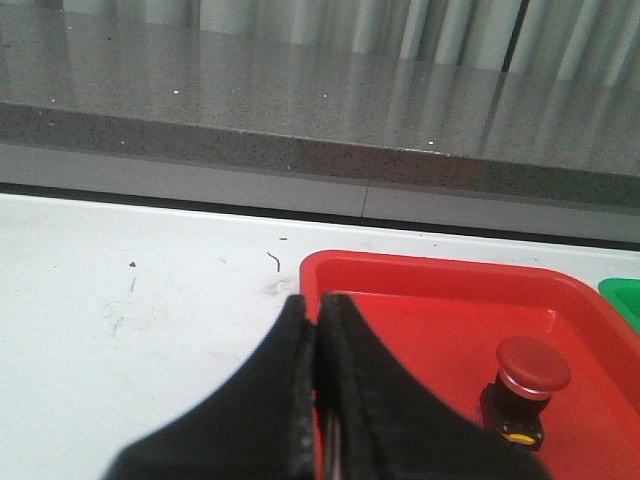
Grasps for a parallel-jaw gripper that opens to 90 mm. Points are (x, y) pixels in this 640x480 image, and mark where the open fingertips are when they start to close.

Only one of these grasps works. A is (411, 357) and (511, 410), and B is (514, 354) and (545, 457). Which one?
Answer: B

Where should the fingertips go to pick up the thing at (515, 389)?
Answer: [[466, 372], [573, 428]]

